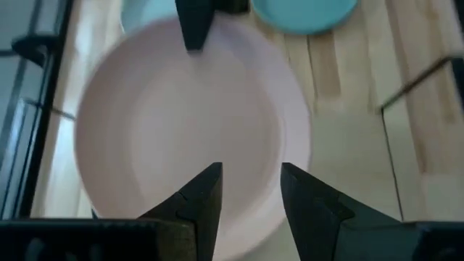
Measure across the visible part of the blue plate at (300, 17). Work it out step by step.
Real span ≈ 14.2 cm
Opposite edges: (259, 17), (347, 17)
Span in the image = 347 - 259 = 88 px
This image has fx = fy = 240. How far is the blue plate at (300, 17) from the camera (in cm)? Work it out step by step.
Depth = focal length · real span / span in the image = 240 · 14.2 / 88 = 38.7 cm
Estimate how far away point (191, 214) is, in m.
0.060
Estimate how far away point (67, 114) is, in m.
0.451
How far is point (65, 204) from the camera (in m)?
0.407
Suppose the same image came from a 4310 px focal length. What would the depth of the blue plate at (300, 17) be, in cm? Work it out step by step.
Depth = focal length · real span / span in the image = 4310 · 14.2 / 88 = 695.5 cm
